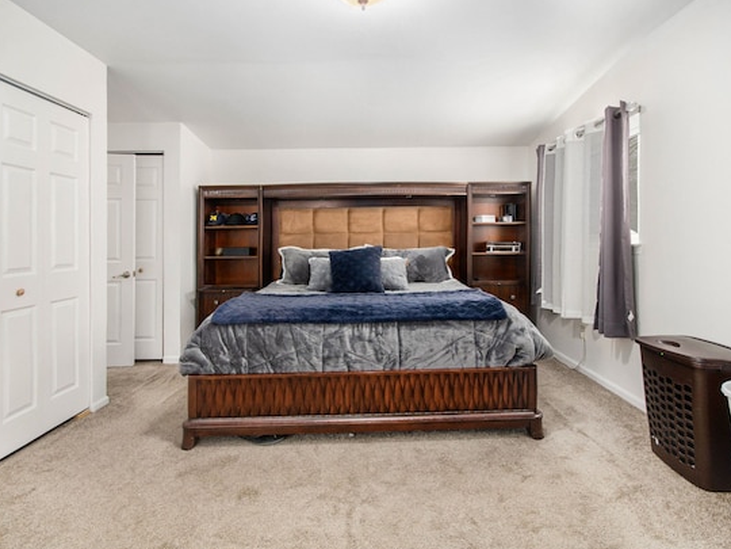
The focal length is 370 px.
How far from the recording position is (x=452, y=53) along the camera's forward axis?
241 cm

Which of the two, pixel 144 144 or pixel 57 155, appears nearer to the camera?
pixel 57 155

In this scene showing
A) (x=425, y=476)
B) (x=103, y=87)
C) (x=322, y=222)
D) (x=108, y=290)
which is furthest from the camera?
(x=322, y=222)

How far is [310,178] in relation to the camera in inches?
175

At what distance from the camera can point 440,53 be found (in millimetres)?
2417

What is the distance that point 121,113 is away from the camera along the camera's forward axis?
11.2 feet

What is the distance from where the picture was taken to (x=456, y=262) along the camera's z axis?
4.39m

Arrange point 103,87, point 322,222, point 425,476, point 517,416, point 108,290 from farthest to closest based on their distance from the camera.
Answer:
point 322,222 → point 108,290 → point 103,87 → point 517,416 → point 425,476

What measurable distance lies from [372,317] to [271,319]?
0.59m

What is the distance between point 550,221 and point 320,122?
2.46m

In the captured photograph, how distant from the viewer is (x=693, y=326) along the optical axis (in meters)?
2.04

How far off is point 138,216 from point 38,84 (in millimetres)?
1661

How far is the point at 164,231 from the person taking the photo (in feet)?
12.0

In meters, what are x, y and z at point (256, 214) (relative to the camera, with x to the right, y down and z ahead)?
(-1.23, -0.67, 4.17)

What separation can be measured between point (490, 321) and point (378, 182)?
2570 millimetres

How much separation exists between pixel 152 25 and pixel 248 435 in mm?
2408

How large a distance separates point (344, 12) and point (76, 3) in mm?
1416

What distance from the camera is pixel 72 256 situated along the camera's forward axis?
7.94 feet

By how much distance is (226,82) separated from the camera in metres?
2.79

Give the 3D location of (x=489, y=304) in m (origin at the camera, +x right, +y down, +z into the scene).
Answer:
(0.75, 0.18, 2.22)

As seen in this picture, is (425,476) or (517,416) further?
(517,416)

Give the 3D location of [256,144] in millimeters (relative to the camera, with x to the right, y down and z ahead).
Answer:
(-1257, -1502, 4271)
